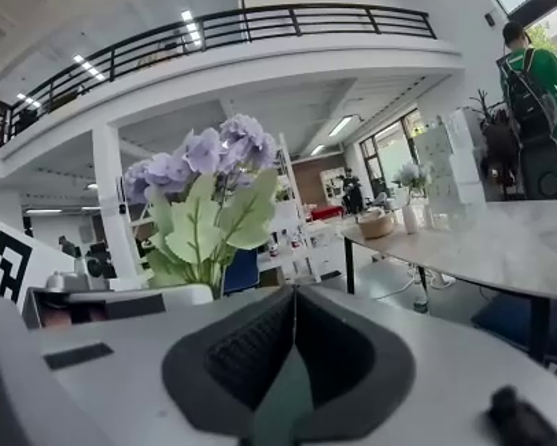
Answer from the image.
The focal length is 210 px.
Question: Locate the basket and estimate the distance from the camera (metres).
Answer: (376, 221), 0.9m

